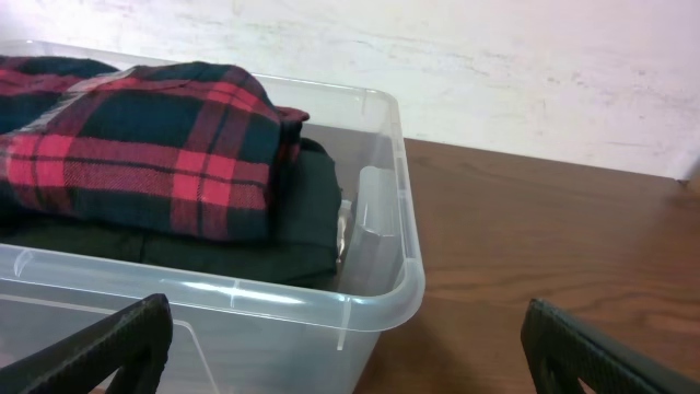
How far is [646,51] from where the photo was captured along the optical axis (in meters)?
0.527

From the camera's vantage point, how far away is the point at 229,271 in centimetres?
19.6

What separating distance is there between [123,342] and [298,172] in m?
0.204

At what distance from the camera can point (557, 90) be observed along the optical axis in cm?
56.4

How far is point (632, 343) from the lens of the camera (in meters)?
0.304

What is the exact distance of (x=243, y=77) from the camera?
10.43 inches

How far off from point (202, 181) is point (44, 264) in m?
0.073

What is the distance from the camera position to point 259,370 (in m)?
0.184

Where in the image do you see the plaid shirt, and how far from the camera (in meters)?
(142, 142), 0.185 meters

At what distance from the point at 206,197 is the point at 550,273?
350mm

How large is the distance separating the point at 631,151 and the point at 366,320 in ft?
2.252

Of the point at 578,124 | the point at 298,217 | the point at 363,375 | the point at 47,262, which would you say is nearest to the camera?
the point at 47,262

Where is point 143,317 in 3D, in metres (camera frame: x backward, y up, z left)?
(-0.083, -0.029, 0.048)

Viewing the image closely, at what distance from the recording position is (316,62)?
0.565 m

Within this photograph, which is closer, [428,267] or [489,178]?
[428,267]

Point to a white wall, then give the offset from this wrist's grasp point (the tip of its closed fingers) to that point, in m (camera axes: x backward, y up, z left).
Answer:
[491, 66], offset (-0.458, 0.237, -0.227)

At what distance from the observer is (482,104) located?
58.5 cm

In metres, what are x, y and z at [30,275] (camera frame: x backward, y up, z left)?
(-0.128, -0.029, 0.115)
